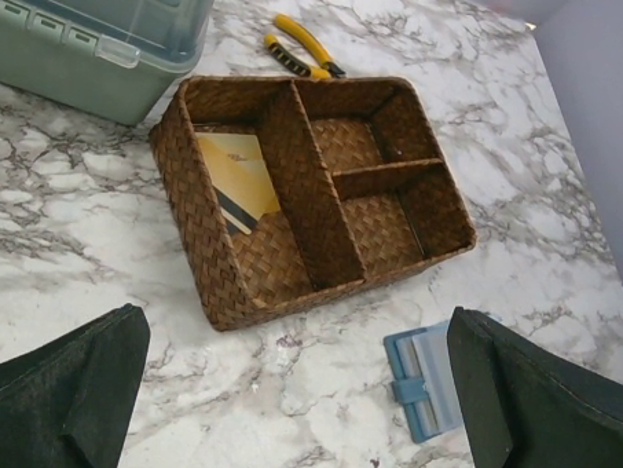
Query: I'm trying to figure out if pixel column 83, row 375 or pixel column 281, row 309 is closer to the camera. Which?
Result: pixel column 83, row 375
Query: depth of pixel column 585, row 351
Give it in inches. Round it. Digits only.
Result: 27
Query: Compute the depth of pixel column 581, row 326 in camera coordinates. Give it in inches. Round it. Digits only.
Result: 27
